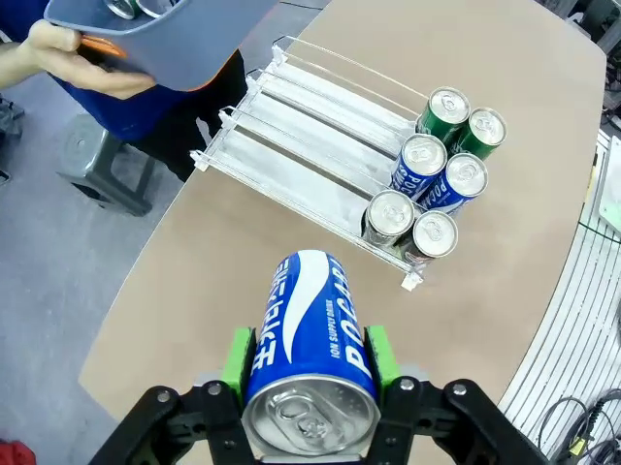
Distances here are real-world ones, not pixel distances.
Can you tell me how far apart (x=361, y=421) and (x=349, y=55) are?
1.922 feet

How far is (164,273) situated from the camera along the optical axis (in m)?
0.502

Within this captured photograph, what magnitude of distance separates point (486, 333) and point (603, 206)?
481 mm

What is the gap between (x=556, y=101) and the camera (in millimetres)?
520

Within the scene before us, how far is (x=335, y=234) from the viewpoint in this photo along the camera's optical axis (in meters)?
0.498

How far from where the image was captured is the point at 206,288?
0.495m

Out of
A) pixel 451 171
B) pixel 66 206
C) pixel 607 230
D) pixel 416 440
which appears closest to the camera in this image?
pixel 451 171

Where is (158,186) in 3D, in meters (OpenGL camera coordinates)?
(-0.689, 0.223, -1.470)

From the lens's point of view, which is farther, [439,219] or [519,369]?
[519,369]

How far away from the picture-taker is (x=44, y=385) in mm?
1303

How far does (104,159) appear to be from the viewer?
3.666ft

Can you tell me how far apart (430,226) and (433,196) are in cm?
6.4

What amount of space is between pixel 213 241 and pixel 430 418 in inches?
17.80

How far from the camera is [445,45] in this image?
1.797ft

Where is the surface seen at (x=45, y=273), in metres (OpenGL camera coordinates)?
(-1.363, -0.195, -1.419)

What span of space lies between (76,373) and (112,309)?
4.182 ft

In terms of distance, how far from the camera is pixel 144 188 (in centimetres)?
144.4

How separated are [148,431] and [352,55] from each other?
60.9 cm

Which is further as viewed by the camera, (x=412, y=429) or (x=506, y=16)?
(x=506, y=16)

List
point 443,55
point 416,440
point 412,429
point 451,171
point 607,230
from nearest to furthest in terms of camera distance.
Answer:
point 412,429, point 451,171, point 416,440, point 443,55, point 607,230

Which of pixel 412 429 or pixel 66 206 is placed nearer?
pixel 412 429

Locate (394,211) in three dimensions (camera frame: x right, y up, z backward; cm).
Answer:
(9.1, 2.6, -37.3)

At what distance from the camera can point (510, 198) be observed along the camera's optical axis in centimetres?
49.3
